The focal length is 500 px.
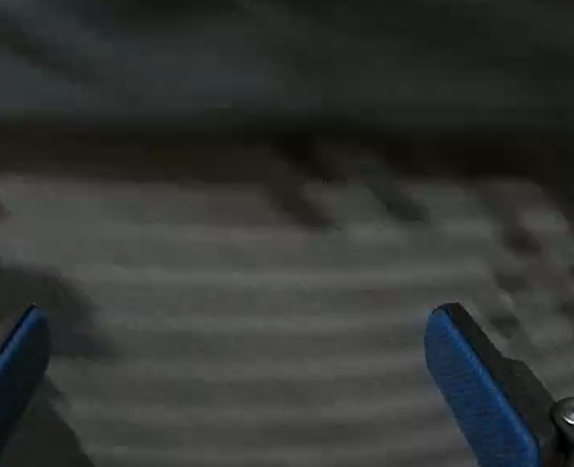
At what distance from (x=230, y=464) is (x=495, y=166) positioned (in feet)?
0.548

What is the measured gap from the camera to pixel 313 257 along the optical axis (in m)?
0.192

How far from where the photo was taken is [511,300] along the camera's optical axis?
20.0 centimetres

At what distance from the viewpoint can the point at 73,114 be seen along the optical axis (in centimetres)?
18.1

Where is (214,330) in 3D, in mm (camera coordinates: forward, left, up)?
(183, 27, -37)

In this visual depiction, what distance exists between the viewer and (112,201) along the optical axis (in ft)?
0.602

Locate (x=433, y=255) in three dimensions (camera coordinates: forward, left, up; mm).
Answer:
(198, -61, -10)

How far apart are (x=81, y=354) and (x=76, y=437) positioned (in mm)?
34

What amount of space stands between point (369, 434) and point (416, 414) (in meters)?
0.021

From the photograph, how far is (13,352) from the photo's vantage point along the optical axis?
85mm

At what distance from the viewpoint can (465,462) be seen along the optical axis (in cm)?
18.8

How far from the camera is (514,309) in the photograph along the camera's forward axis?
0.200 m

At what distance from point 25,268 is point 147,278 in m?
0.050

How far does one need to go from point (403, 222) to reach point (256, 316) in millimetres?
70

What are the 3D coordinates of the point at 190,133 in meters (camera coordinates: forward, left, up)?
(0.191, 0.038, 0.040)

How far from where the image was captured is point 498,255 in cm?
20.2

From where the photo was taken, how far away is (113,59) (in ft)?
0.597

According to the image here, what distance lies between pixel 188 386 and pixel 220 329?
0.025m
